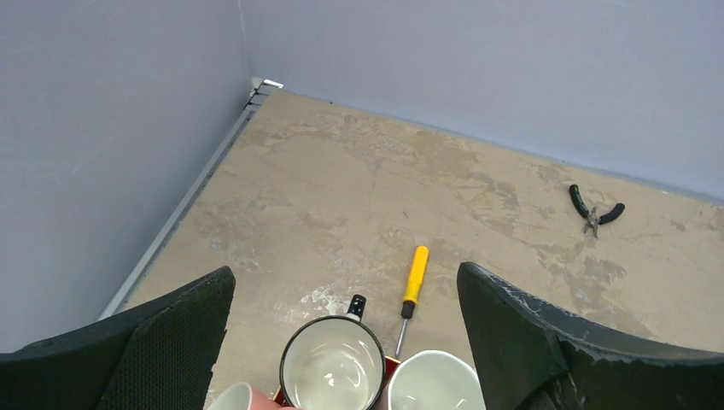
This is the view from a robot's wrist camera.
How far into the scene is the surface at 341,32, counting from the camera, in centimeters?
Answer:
About 56.9 centimeters.
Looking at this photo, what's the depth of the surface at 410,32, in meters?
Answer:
About 0.542 meters.
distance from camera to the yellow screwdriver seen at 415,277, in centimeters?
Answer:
About 45.4 centimeters.
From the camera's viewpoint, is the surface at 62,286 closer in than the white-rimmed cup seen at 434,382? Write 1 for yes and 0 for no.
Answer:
0
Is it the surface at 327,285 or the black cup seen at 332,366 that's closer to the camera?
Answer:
The black cup seen at 332,366.
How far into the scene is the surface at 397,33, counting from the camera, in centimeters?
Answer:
About 54.8 centimeters.
